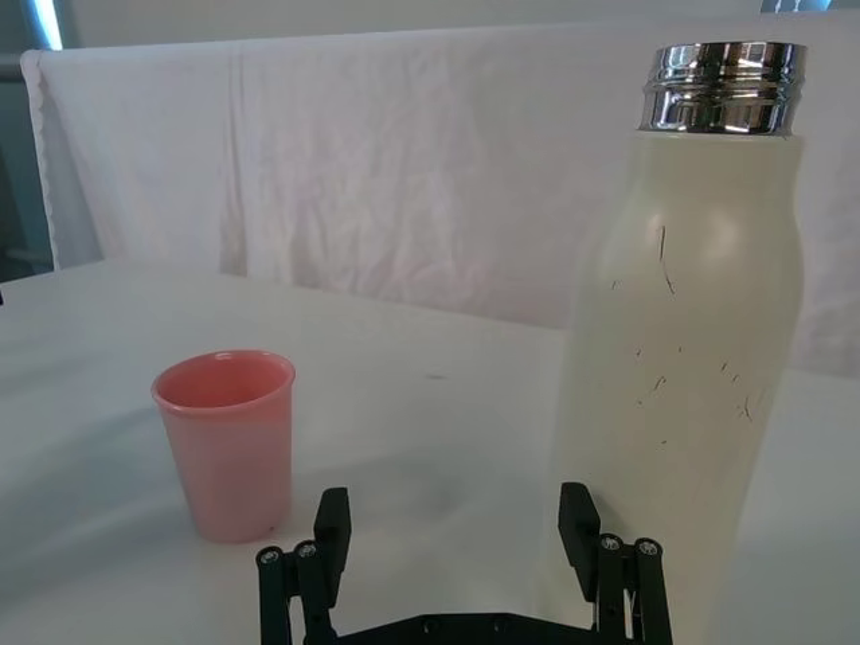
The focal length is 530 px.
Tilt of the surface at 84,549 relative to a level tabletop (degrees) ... 0
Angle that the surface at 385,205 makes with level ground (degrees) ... 89
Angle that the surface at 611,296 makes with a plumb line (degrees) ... 4
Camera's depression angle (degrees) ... 20
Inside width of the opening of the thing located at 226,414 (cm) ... 6.1
